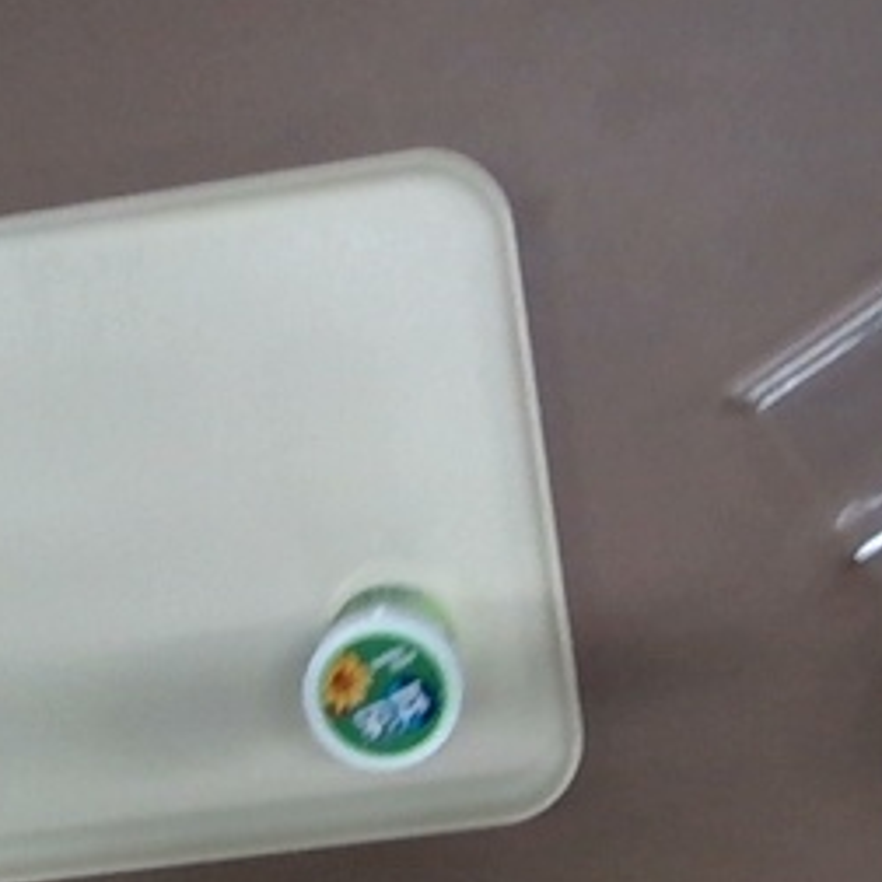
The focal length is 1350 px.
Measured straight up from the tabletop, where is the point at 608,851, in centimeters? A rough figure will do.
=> 0
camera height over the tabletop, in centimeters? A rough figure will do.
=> 54
